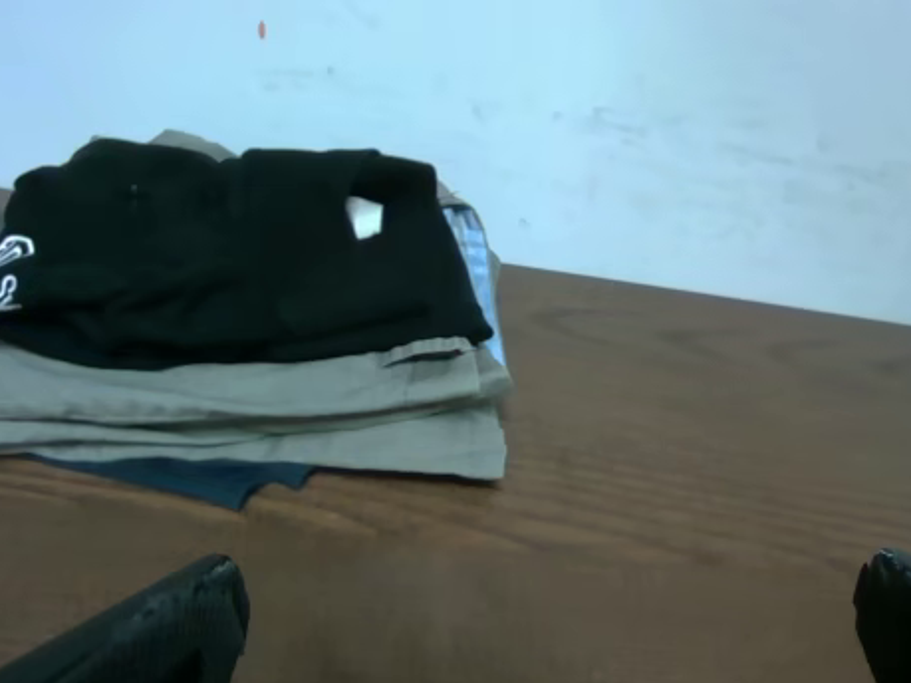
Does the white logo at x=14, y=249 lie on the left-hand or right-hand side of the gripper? Left, no doubt.
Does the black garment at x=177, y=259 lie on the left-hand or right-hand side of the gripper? Left, no doubt.
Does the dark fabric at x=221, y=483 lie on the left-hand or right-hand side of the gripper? Left, no doubt.
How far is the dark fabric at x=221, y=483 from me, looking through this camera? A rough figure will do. 313 mm, roughly.
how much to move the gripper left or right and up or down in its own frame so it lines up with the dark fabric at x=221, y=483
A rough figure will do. Move 163 mm left and 120 mm down.
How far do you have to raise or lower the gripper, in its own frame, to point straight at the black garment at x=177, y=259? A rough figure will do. Shift 23 mm down.
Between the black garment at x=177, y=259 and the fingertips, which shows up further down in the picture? The fingertips are further down in the picture.
